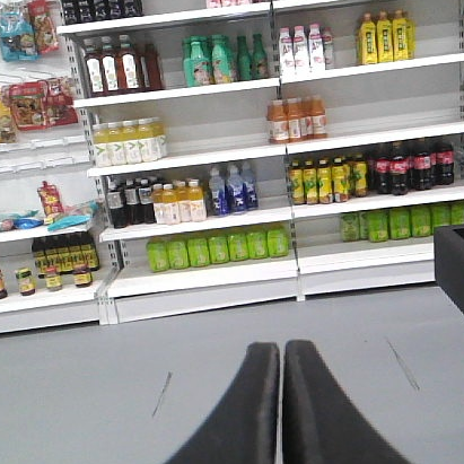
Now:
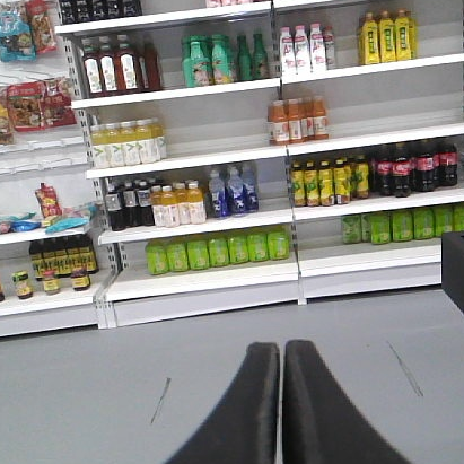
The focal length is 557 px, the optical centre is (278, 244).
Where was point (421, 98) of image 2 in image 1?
[419, 98]
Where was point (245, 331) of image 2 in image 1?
[245, 327]
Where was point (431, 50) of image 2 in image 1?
[428, 50]
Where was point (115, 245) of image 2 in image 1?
[116, 242]
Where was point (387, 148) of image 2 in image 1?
[385, 147]
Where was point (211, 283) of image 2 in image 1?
[211, 280]
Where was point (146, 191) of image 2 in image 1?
[147, 189]
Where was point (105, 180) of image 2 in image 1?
[107, 178]
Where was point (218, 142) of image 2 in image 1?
[218, 141]
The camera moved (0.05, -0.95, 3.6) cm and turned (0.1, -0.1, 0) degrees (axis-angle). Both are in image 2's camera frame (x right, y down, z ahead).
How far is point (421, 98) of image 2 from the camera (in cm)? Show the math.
In image 1: (419, 98)
Lens distortion: small
Corrected for the turn = (419, 98) rotated by (-0.1, 0.1, 0) degrees = (420, 99)
Disparity in x = 420 - 421 = -1 px, too small to triangulate
Depth by eye ≈ 265.9 cm
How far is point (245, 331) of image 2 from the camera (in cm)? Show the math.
In image 1: (245, 327)
Lens distortion: small
Corrected for the turn = (245, 327) rotated by (-0.1, 0.1, 0) degrees = (246, 328)
Disparity in y = 328 - 331 = -3 px, too small to triangulate
Depth by eye ≈ 233.4 cm
